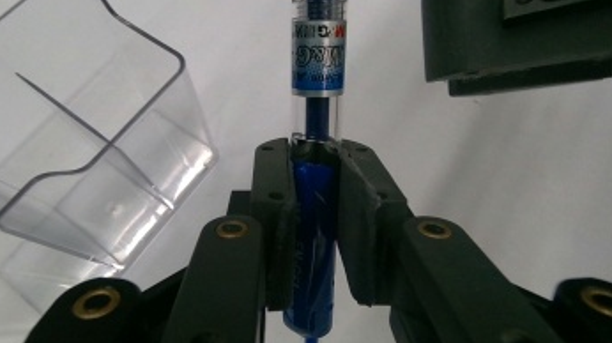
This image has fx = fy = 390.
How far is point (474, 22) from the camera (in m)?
0.080
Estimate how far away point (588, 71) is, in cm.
10.6
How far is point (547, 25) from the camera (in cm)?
7.5
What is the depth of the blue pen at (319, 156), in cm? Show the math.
True size ≈ 1.2 cm
Opposite edges: (293, 156), (337, 157)
Size in the image = √((337 − 293)² + (157 − 156)²) = 44 px
Depth = focal length × true size ÷ size in the image = 390 × 1.2 ÷ 44 = 10.6 cm
